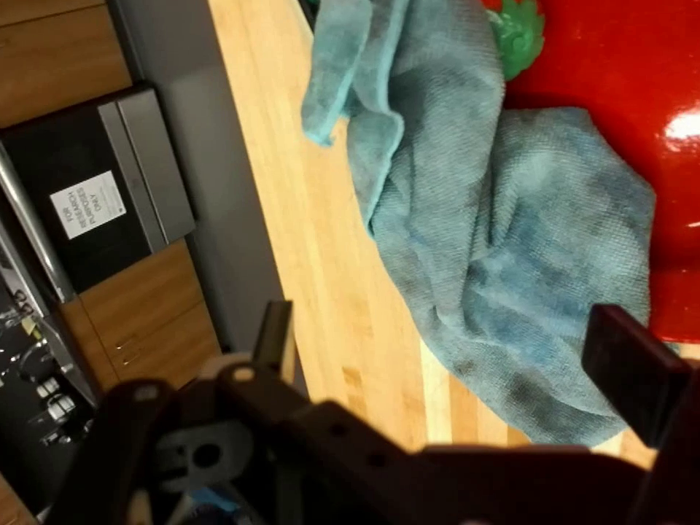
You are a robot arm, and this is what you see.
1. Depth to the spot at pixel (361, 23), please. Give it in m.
~0.239 meters
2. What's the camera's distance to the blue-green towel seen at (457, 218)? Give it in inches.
~11.3 inches
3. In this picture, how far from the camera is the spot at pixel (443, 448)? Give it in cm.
~9.2 centimeters
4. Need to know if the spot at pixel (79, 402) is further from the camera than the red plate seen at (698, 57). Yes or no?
yes
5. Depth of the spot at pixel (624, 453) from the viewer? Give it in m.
~0.365 meters
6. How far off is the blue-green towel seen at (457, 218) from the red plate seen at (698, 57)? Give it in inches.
~4.8 inches
